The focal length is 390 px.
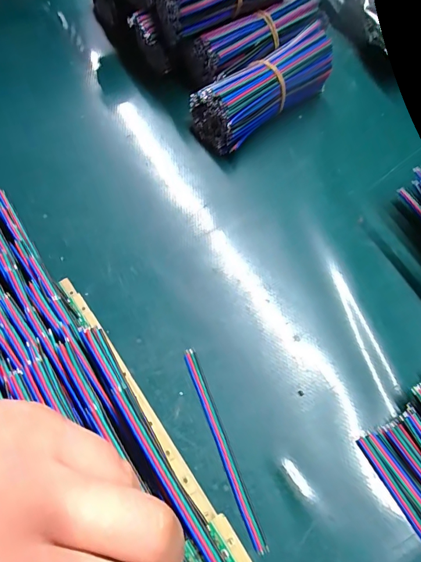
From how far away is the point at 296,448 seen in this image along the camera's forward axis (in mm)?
195

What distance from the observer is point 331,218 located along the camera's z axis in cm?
25.2

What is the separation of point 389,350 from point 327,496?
0.273 ft

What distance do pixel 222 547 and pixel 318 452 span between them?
0.225 ft

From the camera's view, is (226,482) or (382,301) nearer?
(226,482)

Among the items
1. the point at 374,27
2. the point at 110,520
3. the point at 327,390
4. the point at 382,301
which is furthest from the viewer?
the point at 374,27

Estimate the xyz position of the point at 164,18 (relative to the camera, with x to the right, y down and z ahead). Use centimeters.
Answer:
(-3.0, -17.0, 25.4)

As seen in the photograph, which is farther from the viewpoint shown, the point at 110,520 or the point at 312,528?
the point at 312,528

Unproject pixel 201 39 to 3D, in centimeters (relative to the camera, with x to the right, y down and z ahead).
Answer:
(-0.6, -16.1, 26.1)

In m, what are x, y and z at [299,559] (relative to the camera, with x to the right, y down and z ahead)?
(0.040, 0.126, 0.177)

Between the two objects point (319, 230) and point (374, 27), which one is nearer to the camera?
point (319, 230)

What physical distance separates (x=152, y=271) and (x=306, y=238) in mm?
98

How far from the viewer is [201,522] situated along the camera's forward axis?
0.15m

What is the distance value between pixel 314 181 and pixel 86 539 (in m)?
0.24

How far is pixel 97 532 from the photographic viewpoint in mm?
99

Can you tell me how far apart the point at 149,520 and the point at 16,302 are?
12.9cm

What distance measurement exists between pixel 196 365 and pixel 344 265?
0.353ft

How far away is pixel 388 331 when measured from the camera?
0.22 meters

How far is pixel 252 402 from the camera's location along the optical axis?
8.05 inches

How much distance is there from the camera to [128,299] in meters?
0.23

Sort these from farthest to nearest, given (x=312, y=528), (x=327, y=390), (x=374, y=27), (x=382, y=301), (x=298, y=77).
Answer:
1. (x=374, y=27)
2. (x=298, y=77)
3. (x=382, y=301)
4. (x=327, y=390)
5. (x=312, y=528)

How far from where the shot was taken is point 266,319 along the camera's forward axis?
22.2 cm

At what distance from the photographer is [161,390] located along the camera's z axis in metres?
0.20
